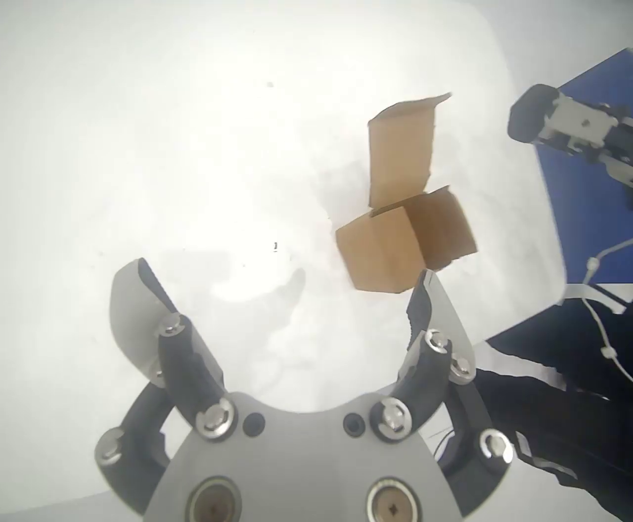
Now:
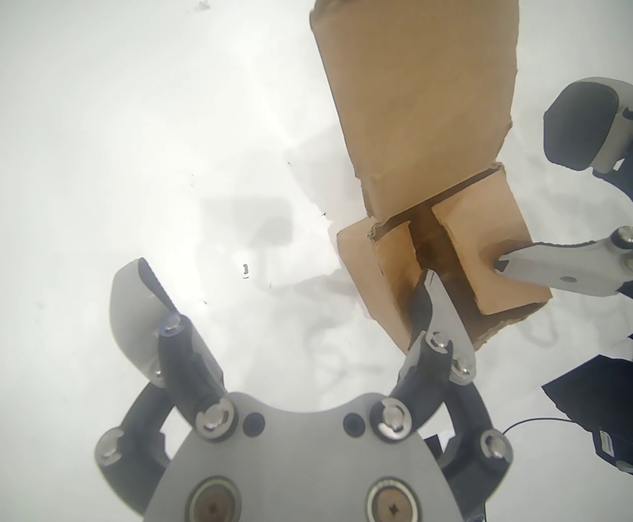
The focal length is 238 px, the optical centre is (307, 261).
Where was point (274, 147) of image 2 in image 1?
[302, 174]
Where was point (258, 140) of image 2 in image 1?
[293, 168]
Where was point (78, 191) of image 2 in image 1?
[159, 174]
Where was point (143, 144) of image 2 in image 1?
[217, 155]
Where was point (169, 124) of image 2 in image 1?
[238, 147]
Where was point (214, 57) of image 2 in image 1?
[272, 115]
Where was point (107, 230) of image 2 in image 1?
[177, 205]
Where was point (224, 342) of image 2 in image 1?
[252, 297]
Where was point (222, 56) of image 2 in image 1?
[277, 116]
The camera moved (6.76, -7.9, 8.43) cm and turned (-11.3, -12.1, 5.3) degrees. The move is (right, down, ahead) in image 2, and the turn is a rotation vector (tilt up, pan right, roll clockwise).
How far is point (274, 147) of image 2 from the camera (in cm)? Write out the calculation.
In image 1: (302, 174)
Lens distortion: small
With the camera's turn undone = (302, 174) rotated by (11.3, 12.1, -5.3) degrees = (344, 112)
Shift in x = 344 - 274 = 70 px
Pixels from centre = 344 - 307 = 37 px
Depth = (focal length · move right - pixels from centre · move ahead) / shift = (238 · 6.76 - 37 · 8.43) / 70 = (1608.88 - 311.91) / 70 = 1296.97 / 70 = 18.5 cm
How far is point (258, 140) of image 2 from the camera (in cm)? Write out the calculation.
In image 1: (293, 168)
Lens distortion: small
With the camera's turn undone = (293, 168) rotated by (11.3, 12.1, -5.3) degrees = (333, 107)
Shift in x = 333 - 258 = 75 px
Pixels from centre = 333 - 307 = 26 px
Depth = (focal length · move right - pixels from centre · move ahead) / shift = (238 · 6.76 - 26 · 8.43) / 75 = (1608.88 - 219.18) / 75 = 1389.7 / 75 = 18.5 cm
